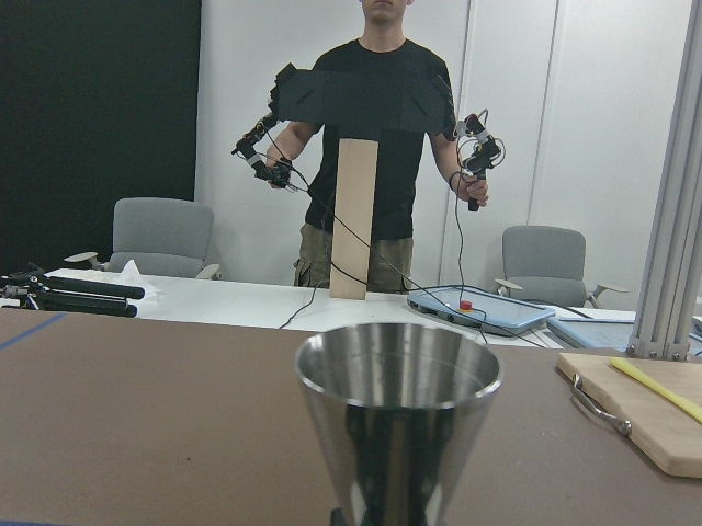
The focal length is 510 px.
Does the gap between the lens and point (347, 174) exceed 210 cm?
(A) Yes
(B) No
(B) No
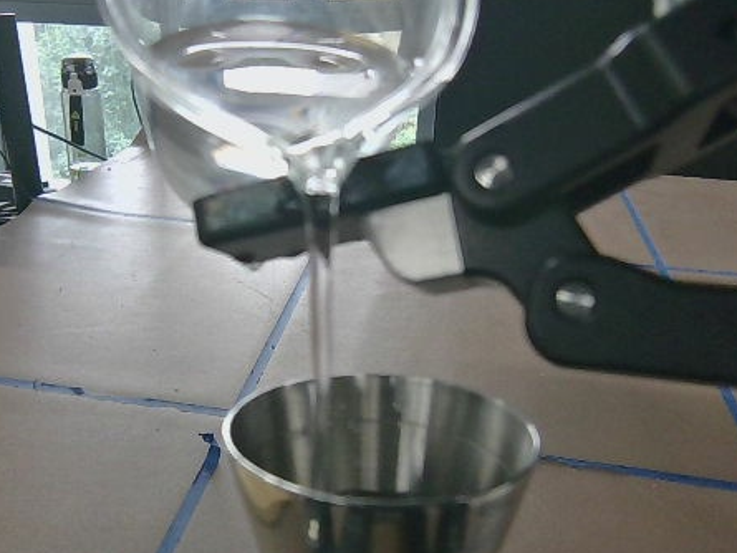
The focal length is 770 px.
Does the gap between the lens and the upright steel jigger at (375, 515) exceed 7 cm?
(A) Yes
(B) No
(A) Yes
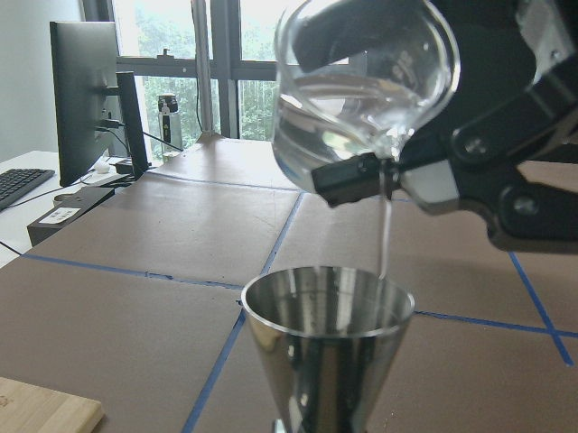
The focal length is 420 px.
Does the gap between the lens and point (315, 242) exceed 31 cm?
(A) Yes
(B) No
(A) Yes
